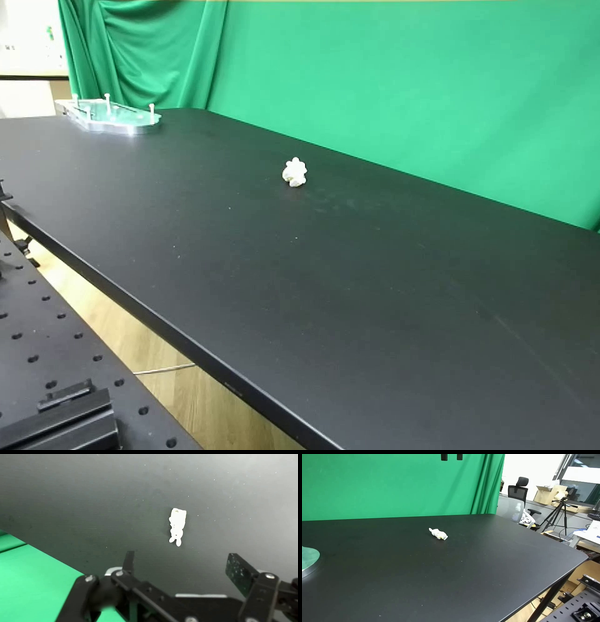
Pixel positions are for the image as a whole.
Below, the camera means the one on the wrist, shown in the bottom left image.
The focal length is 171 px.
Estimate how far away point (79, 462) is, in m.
0.46
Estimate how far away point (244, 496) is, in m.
0.42
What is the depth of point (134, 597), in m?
0.09
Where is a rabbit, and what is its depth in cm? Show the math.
Pixel: (178, 522)
Edge pixels: (172, 542), (179, 509)
Apparent size = √((179 - 172)² + (542 - 509)²) = 34 px
True size ≈ 9.4 cm
Distance from the camera = focal length · true size / apparent size = 171 · 9.4 / 34 = 47.3 cm
